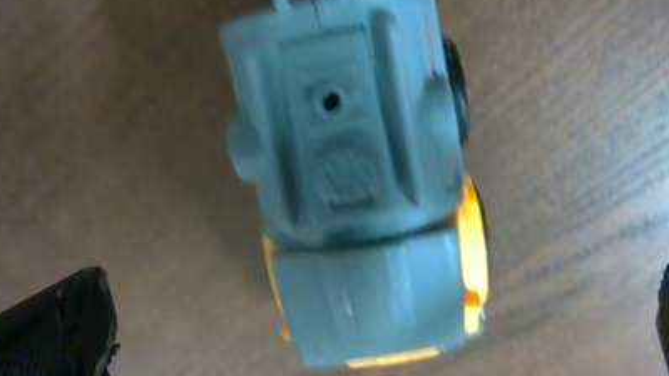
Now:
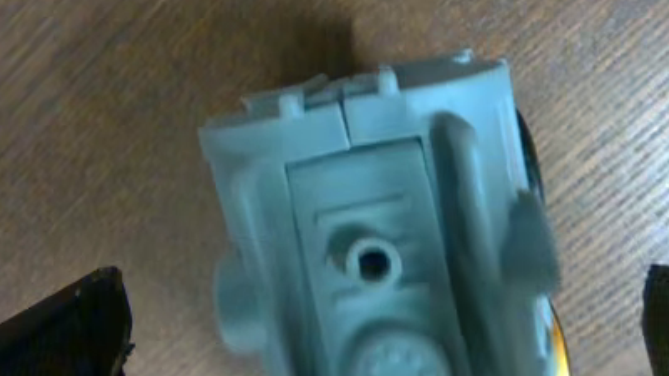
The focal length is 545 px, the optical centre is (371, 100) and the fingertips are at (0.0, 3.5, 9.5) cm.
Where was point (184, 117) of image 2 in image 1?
[203, 53]
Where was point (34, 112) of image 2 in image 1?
[85, 48]
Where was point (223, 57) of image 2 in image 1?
[234, 7]
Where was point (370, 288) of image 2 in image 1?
[329, 118]
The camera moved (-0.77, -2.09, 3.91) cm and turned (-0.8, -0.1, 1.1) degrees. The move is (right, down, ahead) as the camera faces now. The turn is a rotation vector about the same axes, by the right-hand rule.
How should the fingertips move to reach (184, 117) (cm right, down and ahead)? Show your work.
Match in image 1: (203, 53)
Lens distortion: small
With the camera's turn undone = (203, 53) rotated by (0.8, 0.1, -1.1) degrees = (203, 49)
Parallax in y = 49 - 117 = -68 px
Pixels from centre = 49 - 100 = -51 px
Depth = (focal length * move down - pixels from centre * move ahead) / parallax = (545 * (-2.09) - (-51) * 3.91) / (-68) = (-1139.05 - (-199.41)) / (-68) = -939.64 / (-68) = 13.8 cm
Right of the camera = (x - centre x) * depth / focal length = (184 - 371) * 13.8 / 545 = -4.7 cm
Down from the camera = (y - centre y) * depth / focal length = (117 - 100) * 13.8 / 545 = 0.4 cm
From the fingertips = (right, down, depth) - fingertips = (-4.7, 0.4, 13.8) - (0.0, 3.5, 9.5) = (-4.7, -3.1, 4.3) cm
Between the fingers? no
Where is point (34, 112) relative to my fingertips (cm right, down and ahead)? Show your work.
Match in image 1: (85, 48)
Lens distortion: small
With the camera's turn undone = (85, 48) rotated by (0.8, 0.1, -1.1) degrees = (85, 46)
Parallax in y = 46 - 112 = -66 px
Pixels from centre = 46 - 100 = -54 px
Depth = (focal length * move down - pixels from centre * move ahead) / parallax = (545 * (-2.09) - (-54) * 3.91) / (-66) = (-1139.05 - (-211.14)) / (-66) = -927.91 / (-66) = 14.1 cm
Right of the camera = (x - centre x) * depth / focal length = (34 - 371) * 14.1 / 545 = -8.7 cm
Down from the camera = (y - centre y) * depth / focal length = (112 - 100) * 14.1 / 545 = 0.3 cm
From the fingertips = (right, down, depth) - fingertips = (-8.7, 0.3, 14.1) - (0.0, 3.5, 9.5) = (-8.7, -3.2, 4.6) cm
Between the fingers? no
